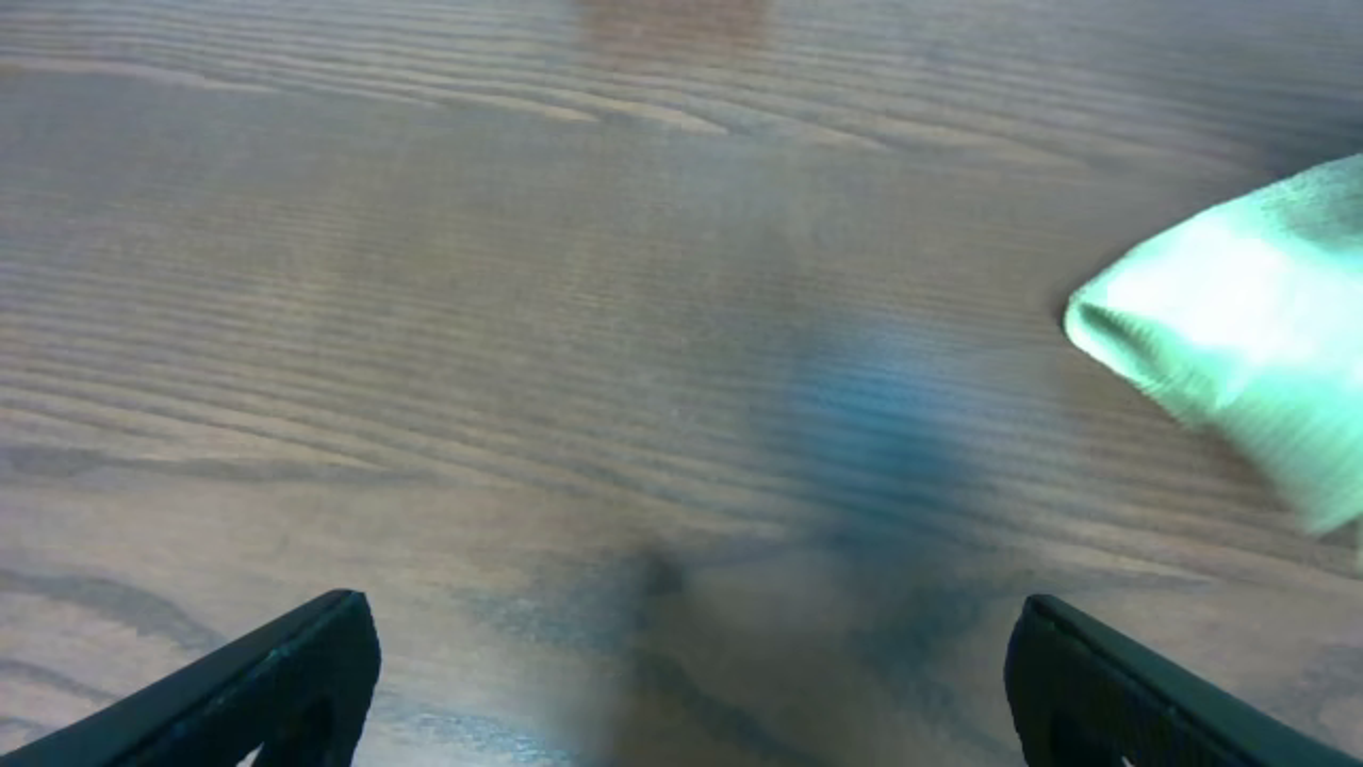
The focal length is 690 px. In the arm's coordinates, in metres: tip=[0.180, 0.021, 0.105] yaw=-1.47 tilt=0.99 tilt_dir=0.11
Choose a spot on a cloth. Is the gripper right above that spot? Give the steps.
Cloth: pixel (1219, 318)
Where the gripper would land: (683, 714)
Gap right in the image ≈ 0.193 m
Gap up in the image ≈ 0.129 m
Image right, in the arm's axes = (cos(yaw), sin(yaw)) = (cos(-1.47), sin(-1.47)) = (0.101, -0.995)
Image up, in the arm's axes = (-sin(yaw), cos(yaw)) = (0.995, 0.101)
Move = gap right × image right + gap up × image up = 0.193 × (0.101, -0.995) + 0.129 × (0.995, 0.101) = (0.148, -0.179) m
Target = tip + move = (0.180, 0.021) + (0.148, -0.179) = (0.328, -0.158) m
Length of the move = √(0.148² + (-0.179)²) = 0.232 m
Lined up (within 0.02 m)? 0.232 ≥ 0.02, so no
